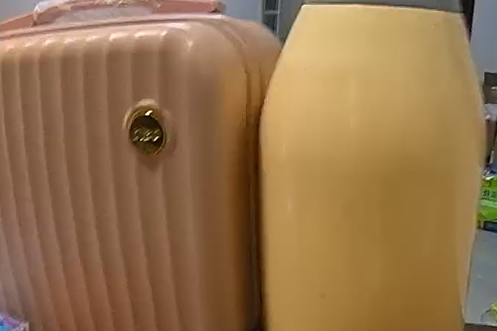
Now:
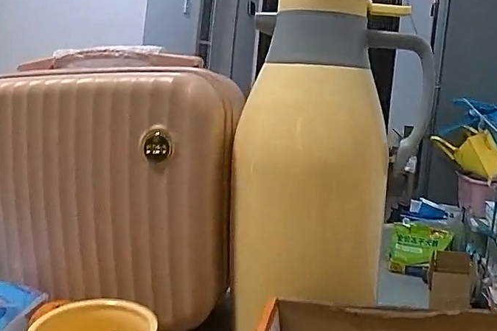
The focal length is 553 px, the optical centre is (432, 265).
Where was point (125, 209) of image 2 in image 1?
[113, 216]
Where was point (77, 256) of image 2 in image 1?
[60, 274]
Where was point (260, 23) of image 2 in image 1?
out of view
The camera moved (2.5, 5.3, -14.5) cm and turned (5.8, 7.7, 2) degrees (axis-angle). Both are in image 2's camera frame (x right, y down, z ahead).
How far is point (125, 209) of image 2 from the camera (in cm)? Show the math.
In image 1: (113, 216)
Lens distortion: too large to triangulate
Depth by eye ~ 41.5 cm
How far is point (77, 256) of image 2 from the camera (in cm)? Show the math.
In image 1: (60, 274)
Lens distortion: too large to triangulate
Depth by eye ~ 42.1 cm
